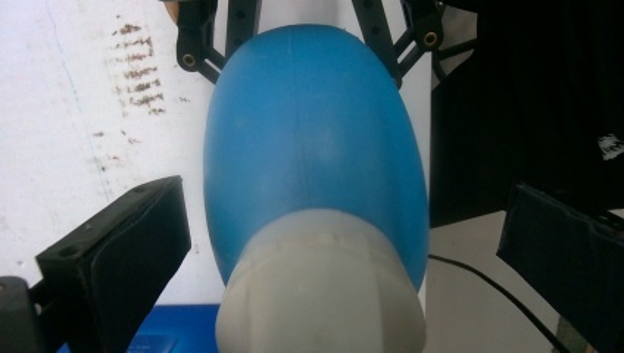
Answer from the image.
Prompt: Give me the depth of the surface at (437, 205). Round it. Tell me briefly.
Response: The range from the camera to the surface at (437, 205) is 42 centimetres.

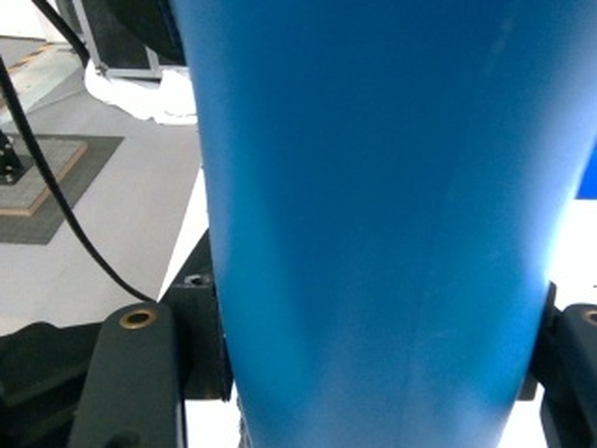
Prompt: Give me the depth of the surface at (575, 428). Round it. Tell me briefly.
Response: The range from the camera to the surface at (575, 428) is 7 centimetres.

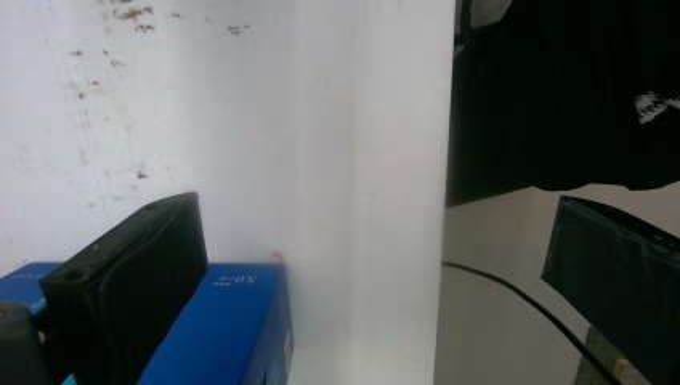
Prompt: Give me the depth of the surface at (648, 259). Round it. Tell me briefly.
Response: The range from the camera to the surface at (648, 259) is 6 centimetres.

